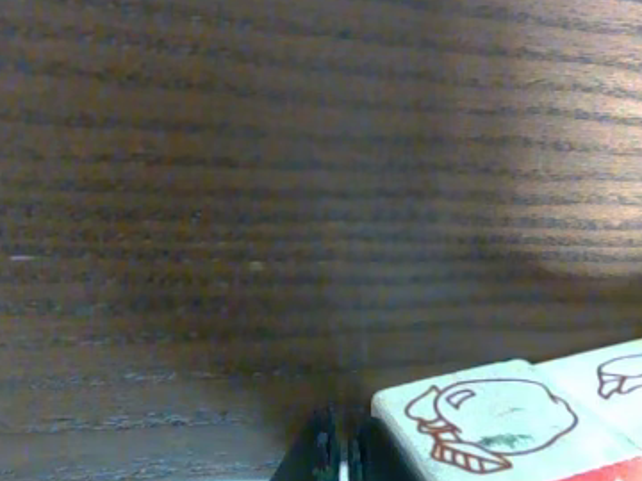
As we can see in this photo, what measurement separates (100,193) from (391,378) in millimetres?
54

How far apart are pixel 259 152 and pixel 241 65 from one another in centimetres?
1.2

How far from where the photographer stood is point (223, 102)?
0.260 feet

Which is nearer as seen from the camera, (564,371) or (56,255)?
(56,255)

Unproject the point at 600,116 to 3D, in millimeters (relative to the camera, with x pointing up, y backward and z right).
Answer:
(21, -96, 48)

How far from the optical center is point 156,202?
8.0 cm

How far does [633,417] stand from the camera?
0.087 meters

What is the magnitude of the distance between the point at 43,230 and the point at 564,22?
0.273ft

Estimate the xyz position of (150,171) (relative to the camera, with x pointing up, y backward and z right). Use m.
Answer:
(0.009, -0.079, -0.023)

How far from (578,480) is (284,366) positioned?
45mm

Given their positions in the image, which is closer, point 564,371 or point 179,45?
point 179,45

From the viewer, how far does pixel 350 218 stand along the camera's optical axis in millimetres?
88

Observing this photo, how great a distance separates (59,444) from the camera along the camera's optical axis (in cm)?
8.5

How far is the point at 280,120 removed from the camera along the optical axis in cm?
8.2

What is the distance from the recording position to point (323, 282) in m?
0.090

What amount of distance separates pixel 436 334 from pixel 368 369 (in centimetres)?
1.3

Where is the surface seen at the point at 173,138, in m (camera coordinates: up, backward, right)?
(0.014, -0.079, -0.020)

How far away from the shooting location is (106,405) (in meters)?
0.085

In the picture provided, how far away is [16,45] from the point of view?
0.233 ft
